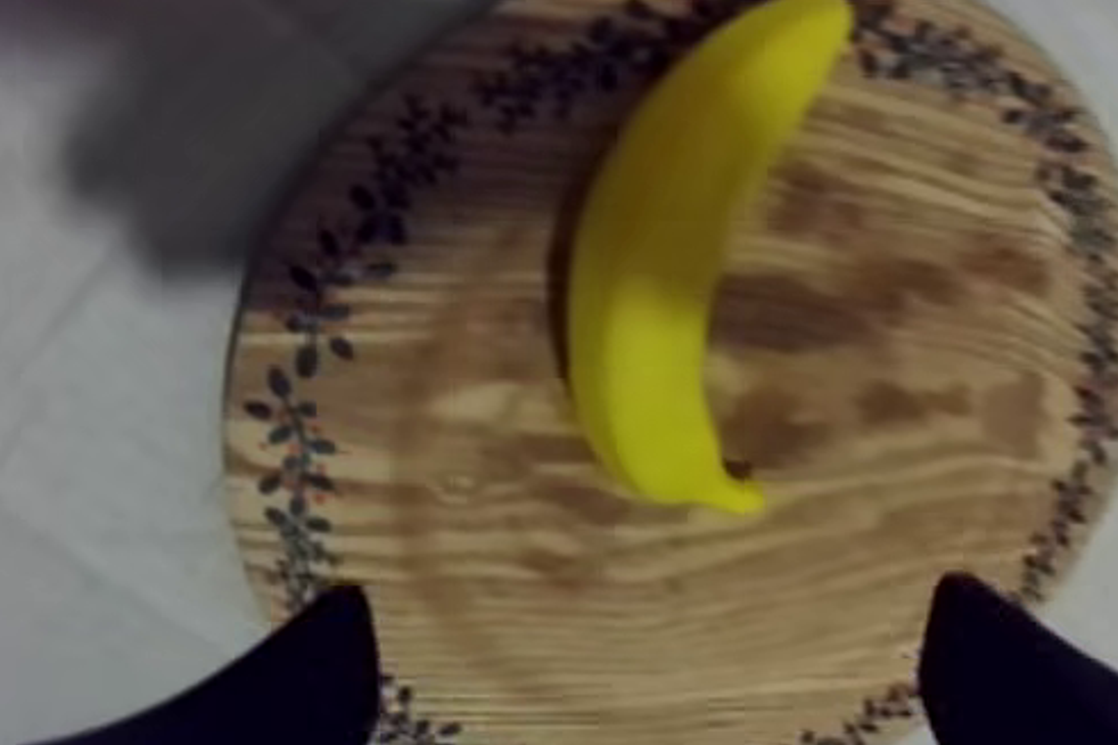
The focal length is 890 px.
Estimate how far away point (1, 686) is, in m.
0.235
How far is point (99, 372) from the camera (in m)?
0.212
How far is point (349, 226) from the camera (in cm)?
20.8
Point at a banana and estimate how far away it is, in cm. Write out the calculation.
Location: (675, 272)
Opposite edges: (643, 497), (733, 18)
Apparent size = √((733 - 643)² + (497 - 18)²) = 487 px
True size ≈ 13.0 cm
Depth = focal length · true size / apparent size = 890 · 13.0 / 487 = 23.8 cm
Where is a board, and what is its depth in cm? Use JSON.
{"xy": [921, 365], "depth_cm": 27.0}
